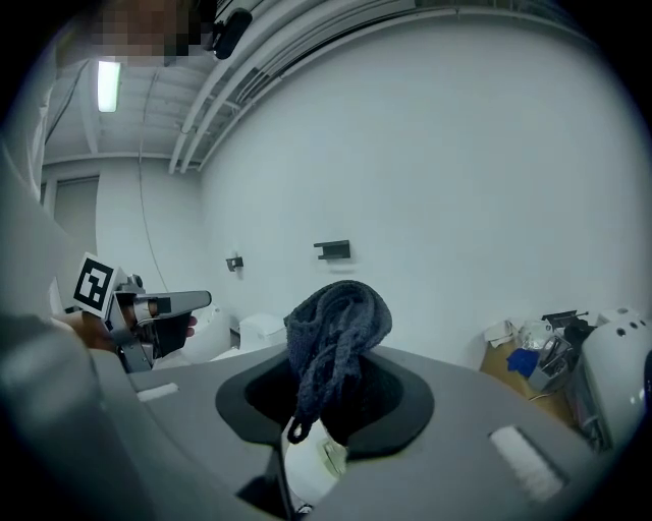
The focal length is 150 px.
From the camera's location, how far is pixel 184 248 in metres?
1.801

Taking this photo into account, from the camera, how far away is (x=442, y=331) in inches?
24.88

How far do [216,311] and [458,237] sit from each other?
2124mm

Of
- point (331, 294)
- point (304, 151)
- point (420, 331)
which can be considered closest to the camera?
point (331, 294)

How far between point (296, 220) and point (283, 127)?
748 mm

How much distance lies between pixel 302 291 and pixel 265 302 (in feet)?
1.650

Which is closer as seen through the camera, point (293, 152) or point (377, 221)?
point (377, 221)

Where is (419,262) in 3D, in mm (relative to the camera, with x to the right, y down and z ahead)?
(434, -13, 655)

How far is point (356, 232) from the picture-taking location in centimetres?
79.7

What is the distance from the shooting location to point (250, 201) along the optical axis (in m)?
1.224

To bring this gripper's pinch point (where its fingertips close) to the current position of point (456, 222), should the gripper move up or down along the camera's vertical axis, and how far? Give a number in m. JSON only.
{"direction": "up", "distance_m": 0.238}

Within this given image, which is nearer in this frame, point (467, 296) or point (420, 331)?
point (467, 296)

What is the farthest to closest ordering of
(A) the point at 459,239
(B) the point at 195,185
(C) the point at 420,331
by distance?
(B) the point at 195,185 > (C) the point at 420,331 > (A) the point at 459,239

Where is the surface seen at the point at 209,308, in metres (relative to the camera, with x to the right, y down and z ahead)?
(-1.389, 0.522, 1.529)

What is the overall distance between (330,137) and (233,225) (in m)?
1.245

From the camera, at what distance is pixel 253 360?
0.228ft

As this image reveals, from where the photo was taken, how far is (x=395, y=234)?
27.27 inches

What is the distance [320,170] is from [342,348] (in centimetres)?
97.5

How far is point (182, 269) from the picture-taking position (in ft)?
5.821

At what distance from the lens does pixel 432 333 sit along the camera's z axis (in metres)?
0.662

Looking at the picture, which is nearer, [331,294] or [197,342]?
[331,294]

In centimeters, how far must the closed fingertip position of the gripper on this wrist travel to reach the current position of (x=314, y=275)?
88.8

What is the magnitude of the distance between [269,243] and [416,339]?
3.897 ft

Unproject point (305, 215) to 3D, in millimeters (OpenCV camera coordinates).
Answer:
(-136, -317, 947)

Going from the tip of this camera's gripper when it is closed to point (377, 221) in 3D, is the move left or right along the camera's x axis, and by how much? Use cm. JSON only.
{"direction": "right", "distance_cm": 26.0}

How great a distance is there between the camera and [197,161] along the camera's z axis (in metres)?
1.654

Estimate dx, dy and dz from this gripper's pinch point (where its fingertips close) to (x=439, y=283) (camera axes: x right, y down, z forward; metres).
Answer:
(0.532, 0.033, 0.510)
